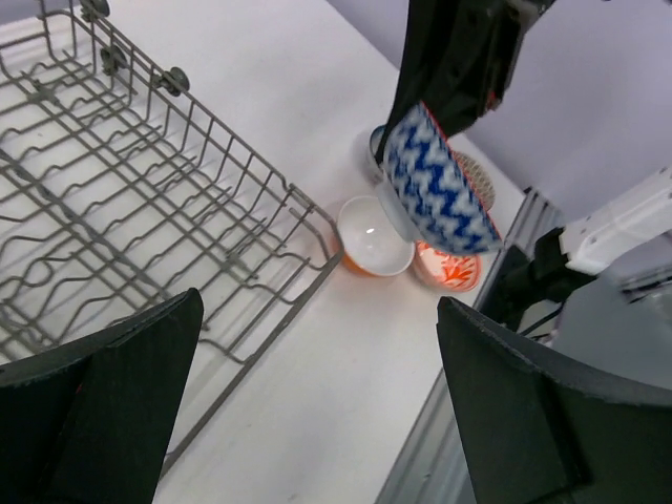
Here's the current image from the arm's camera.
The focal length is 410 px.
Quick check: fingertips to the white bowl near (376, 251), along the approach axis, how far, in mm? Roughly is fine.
About 295 mm along the axis.
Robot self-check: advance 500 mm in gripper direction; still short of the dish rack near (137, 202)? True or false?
false
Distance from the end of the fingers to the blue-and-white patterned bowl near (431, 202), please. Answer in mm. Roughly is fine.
127 mm from the fingertips.
